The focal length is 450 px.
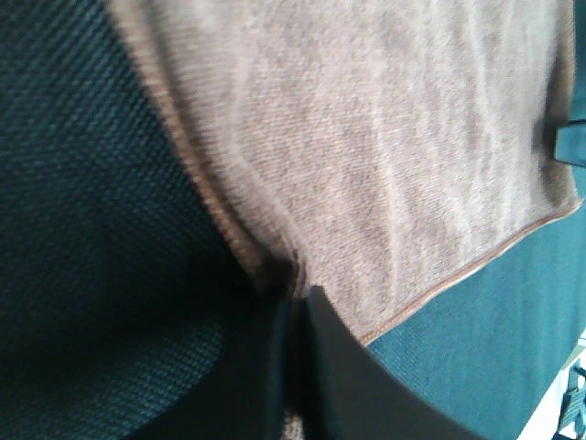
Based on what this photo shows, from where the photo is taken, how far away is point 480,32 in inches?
8.56

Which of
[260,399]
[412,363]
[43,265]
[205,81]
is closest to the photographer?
[260,399]

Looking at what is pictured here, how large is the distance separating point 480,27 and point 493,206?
0.328ft

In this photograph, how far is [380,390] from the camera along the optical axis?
72 mm

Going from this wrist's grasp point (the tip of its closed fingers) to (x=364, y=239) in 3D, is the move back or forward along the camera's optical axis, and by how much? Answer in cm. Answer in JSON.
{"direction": "forward", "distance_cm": 4.9}

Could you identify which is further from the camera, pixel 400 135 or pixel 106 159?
pixel 400 135

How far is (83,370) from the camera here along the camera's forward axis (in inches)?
3.88

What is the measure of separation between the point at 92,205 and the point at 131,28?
0.04 metres

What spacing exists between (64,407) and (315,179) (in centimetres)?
8.9

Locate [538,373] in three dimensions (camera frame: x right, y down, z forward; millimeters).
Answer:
(226, 159, 417)

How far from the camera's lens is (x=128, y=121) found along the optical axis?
0.10 metres

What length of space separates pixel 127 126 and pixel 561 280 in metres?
0.46

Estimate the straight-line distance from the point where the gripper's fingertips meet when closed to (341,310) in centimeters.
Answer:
4.8

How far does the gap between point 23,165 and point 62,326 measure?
0.03m

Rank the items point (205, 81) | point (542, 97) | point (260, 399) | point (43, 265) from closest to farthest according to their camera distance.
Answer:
point (260, 399) → point (43, 265) → point (205, 81) → point (542, 97)

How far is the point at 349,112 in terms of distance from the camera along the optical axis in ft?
0.50

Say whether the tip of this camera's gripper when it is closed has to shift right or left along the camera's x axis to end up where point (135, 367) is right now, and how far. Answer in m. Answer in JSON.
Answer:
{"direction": "left", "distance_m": 0.037}

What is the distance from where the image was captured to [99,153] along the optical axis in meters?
0.09

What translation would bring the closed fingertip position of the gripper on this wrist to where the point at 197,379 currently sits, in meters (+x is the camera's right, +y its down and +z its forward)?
(-0.025, 0.016, 0.001)

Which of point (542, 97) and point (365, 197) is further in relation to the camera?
point (542, 97)

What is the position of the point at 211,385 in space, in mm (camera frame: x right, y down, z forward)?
(-13, 30, 73)

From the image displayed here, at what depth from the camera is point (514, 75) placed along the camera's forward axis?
260 mm

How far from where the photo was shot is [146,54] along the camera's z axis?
0.10 meters

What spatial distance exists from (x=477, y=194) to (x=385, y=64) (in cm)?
11.3

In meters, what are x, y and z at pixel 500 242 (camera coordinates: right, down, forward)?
(0.127, 0.026, 0.276)

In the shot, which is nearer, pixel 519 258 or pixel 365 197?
pixel 365 197

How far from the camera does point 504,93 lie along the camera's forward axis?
0.830 ft
